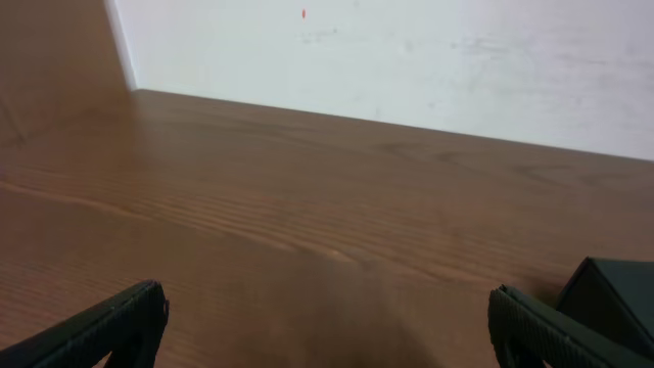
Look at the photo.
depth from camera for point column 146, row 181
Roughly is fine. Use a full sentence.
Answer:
The camera sees point column 146, row 181 at a depth of 412 millimetres.
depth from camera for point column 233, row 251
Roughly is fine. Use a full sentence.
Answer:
The camera sees point column 233, row 251 at a depth of 321 millimetres.
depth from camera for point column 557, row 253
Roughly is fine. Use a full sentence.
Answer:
The camera sees point column 557, row 253 at a depth of 339 millimetres.
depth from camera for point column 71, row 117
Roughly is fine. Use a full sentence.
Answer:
The camera sees point column 71, row 117 at a depth of 560 millimetres.
